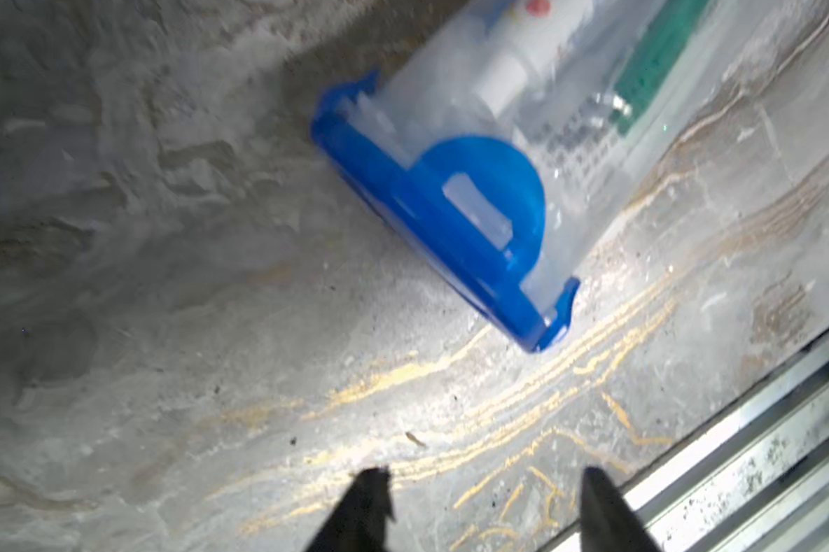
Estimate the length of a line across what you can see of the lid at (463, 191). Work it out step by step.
True span: about 3.3 cm
Edge pixels: (411, 245), (510, 145)
Span in pixels = sqrt((510 - 411)^2 + (245 - 145)^2) = 141 px
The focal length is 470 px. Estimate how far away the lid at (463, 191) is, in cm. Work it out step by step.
Distance from the camera = focal length * true span / span in pixels = 470 * 3.3 / 141 = 11.0 cm
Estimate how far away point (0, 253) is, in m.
0.165
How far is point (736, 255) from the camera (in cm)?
20.7
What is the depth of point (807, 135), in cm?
20.8
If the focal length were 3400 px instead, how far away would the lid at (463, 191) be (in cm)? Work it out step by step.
Distance from the camera = focal length * true span / span in pixels = 3400 * 3.3 / 141 = 79.6 cm
